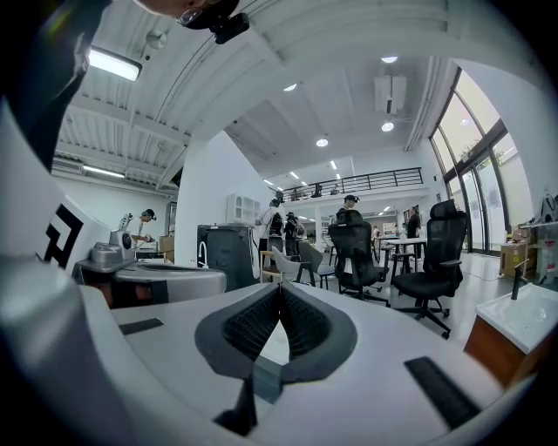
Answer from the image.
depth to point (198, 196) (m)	1.66
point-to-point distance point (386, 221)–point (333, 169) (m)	3.86
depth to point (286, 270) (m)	1.30
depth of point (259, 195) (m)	4.40
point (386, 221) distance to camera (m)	5.39
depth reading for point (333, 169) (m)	6.71
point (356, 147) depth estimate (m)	5.37
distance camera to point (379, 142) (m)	4.69
